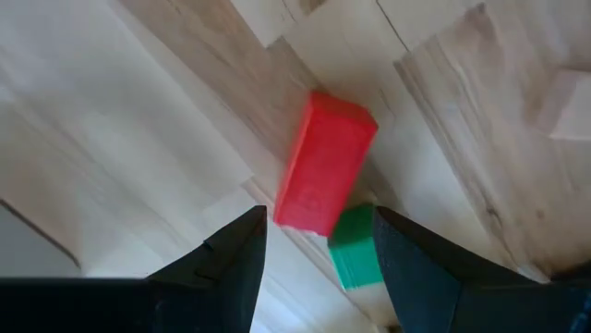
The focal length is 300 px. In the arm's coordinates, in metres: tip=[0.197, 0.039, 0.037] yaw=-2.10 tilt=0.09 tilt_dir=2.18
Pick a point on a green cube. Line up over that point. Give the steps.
Green cube: pixel (352, 246)
Where the gripper would land: (322, 188)
Error right in the picture ≈ 0.015 m
Error up in the picture ≈ -0.034 m
Picture right, in the arm's axes = (cos(yaw), sin(yaw)) = (cos(-2.10), sin(-2.10)) = (-0.505, -0.863)
Picture up, in the arm's axes = (-sin(yaw), cos(yaw)) = (0.863, -0.505)
Move = error right × picture right + error up × picture up = 0.015 × (-0.505, -0.863) + (-0.034) × (0.863, -0.505) = (-0.037, 0.004) m
New position = tip + move = (0.197, 0.039) + (-0.037, 0.004) = (0.160, 0.043) m
Distance to move = √((-0.037)² + 0.004²) = 0.037 m
Lined up before moving (within 0.02 m)? 0.037 ≥ 0.02, so no
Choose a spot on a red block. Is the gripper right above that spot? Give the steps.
Red block: pixel (339, 126)
Where the gripper would land: (322, 188)
Error right in the picture ≈ 0.006 m
Error up in the picture ≈ 0.028 m
Picture right, in the arm's axes = (cos(yaw), sin(yaw)) = (cos(-2.10), sin(-2.10)) = (-0.505, -0.863)
Picture up, in the arm's axes = (-sin(yaw), cos(yaw)) = (0.863, -0.505)
Move = error right × picture right + error up × picture up = 0.006 × (-0.505, -0.863) + 0.028 × (0.863, -0.505) = (0.021, -0.019) m
New position = tip + move = (0.197, 0.039) + (0.021, -0.019) = (0.218, 0.020) m
Distance to move = √(0.021² + (-0.019)²) = 0.028 m
Lined up (within 0.02 m)? 0.028 ≥ 0.02, so no
